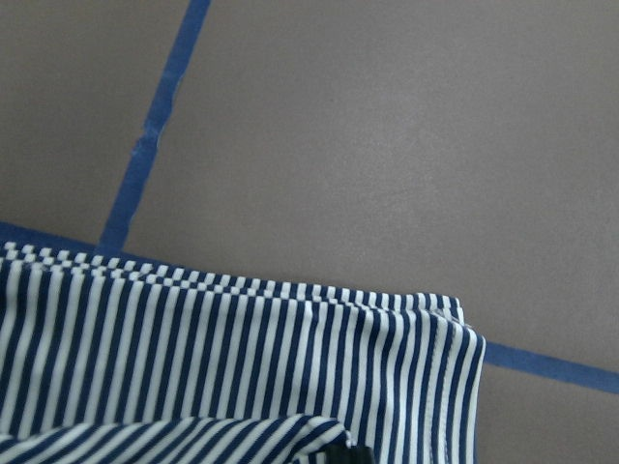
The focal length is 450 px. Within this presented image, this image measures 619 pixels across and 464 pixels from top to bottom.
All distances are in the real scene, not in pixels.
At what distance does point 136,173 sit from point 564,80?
0.818ft

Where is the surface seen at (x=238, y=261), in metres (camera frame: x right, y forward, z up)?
(-0.031, 0.192, -0.013)

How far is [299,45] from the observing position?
9.33 inches

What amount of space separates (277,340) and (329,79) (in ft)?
0.45

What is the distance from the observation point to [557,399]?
201mm

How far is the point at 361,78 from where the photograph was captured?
0.24 m

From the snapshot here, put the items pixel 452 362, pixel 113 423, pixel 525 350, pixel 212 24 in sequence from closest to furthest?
pixel 113 423
pixel 452 362
pixel 525 350
pixel 212 24

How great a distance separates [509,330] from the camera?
20.7cm

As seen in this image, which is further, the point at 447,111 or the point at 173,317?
the point at 447,111

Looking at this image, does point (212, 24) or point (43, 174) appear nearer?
point (43, 174)

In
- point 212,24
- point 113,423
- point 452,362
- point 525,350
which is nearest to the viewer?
point 113,423

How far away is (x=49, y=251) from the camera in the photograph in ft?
0.56

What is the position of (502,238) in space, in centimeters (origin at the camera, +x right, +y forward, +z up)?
(9.6, 22.3, -0.4)

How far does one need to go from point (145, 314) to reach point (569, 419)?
0.19 meters

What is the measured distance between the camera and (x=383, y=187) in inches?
8.63

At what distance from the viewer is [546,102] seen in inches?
10.24

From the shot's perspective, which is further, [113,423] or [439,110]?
[439,110]

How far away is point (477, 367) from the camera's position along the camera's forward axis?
0.613 feet

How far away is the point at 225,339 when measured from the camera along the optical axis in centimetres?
17.1

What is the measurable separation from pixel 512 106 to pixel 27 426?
0.27 meters

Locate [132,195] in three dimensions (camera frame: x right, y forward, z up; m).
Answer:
(-0.077, 0.192, 0.015)

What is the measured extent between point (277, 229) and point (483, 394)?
11.6cm

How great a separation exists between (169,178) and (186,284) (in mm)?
52
